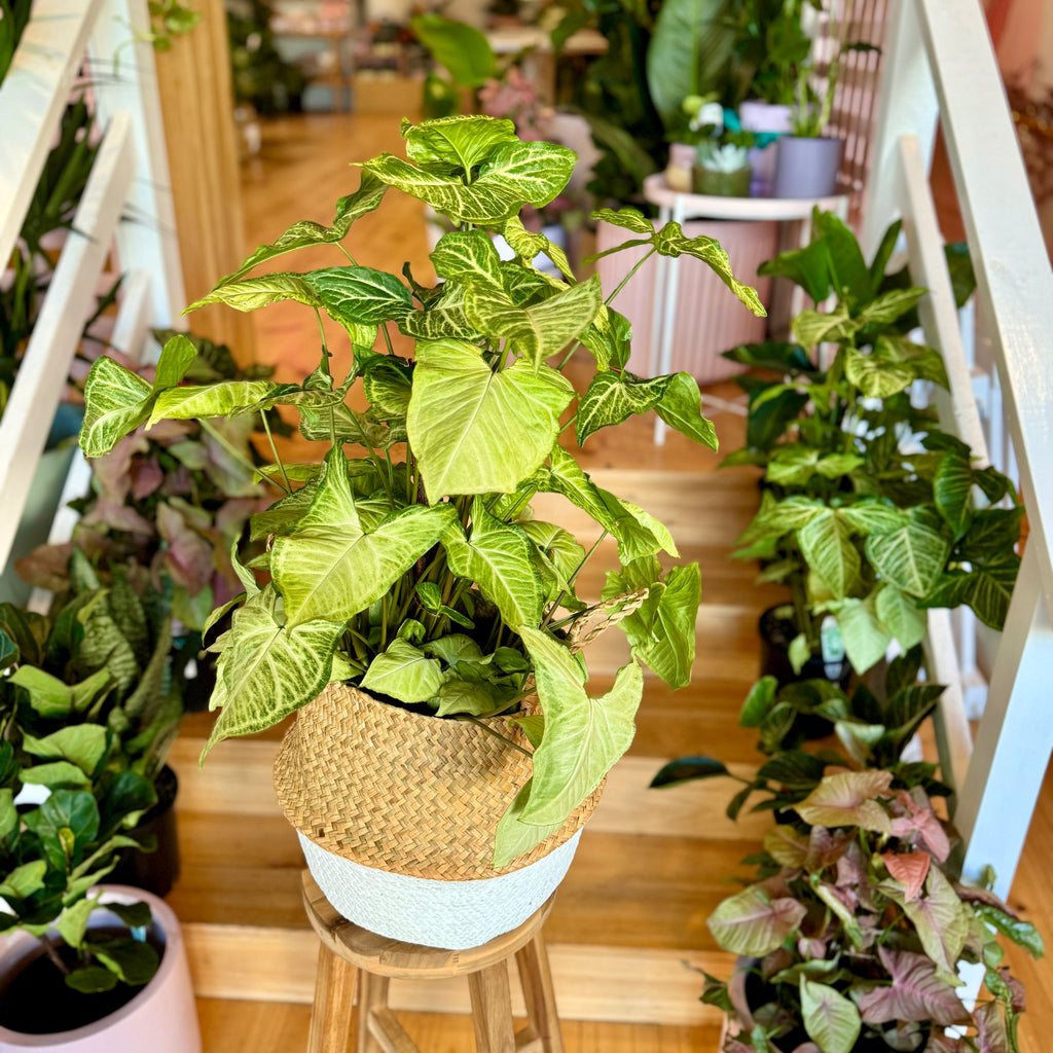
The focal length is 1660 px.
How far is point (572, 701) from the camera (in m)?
1.218
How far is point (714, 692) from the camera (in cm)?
249.3
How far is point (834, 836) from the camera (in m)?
1.763
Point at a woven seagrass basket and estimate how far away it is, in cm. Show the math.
Position in the image: (403, 788)
Edges: (280, 753), (574, 832)
Size in pixels = √((574 - 280)² + (832 - 753)²) = 304 px
Real size ≈ 24.4 cm
Depth = focal length · real size / size in pixels = 1660 · 24.4 / 304 = 133.2 cm
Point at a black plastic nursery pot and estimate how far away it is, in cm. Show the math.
Position in the image: (165, 838)
Edges: (142, 887), (173, 771)
Size in pixels = √((173 - 142)² + (887 - 771)²) = 120 px
Real size ≈ 14.8 cm
Depth = focal length · real size / size in pixels = 1660 · 14.8 / 120 = 204.7 cm
